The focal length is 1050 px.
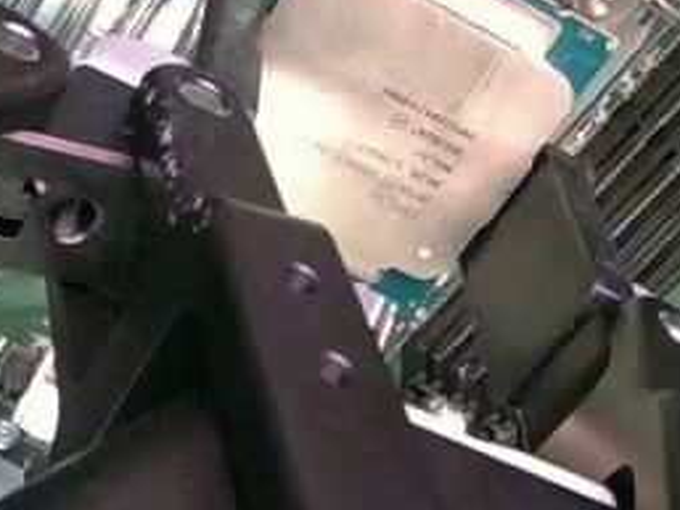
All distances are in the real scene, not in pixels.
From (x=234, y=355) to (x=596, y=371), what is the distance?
5.9 centimetres

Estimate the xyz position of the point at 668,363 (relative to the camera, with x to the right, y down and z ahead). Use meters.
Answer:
(0.036, 0.012, 0.118)

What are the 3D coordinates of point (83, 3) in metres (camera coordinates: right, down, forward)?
(-0.050, -0.049, 0.201)

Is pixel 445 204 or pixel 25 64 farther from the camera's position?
pixel 445 204

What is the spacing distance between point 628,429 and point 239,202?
46 mm

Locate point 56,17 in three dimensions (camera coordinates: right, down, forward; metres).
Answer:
(-0.056, -0.047, 0.202)

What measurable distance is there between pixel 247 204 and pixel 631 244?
0.152 metres

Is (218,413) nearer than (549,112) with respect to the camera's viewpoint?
Yes

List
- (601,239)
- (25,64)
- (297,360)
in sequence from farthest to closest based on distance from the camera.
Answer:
(601,239) > (25,64) > (297,360)

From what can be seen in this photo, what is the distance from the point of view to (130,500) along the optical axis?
71mm

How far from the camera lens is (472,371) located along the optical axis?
247mm

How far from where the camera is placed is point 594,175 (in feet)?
0.726

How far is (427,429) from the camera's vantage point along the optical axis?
0.304ft

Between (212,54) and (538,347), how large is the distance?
0.184 ft

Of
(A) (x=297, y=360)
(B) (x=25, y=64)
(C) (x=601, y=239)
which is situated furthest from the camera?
(C) (x=601, y=239)

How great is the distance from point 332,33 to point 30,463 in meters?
0.170

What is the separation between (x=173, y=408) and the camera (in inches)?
3.23

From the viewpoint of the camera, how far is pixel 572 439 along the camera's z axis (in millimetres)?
119

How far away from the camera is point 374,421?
78 mm

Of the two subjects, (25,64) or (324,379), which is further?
(25,64)

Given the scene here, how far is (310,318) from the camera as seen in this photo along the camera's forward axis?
85mm

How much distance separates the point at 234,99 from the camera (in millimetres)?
119
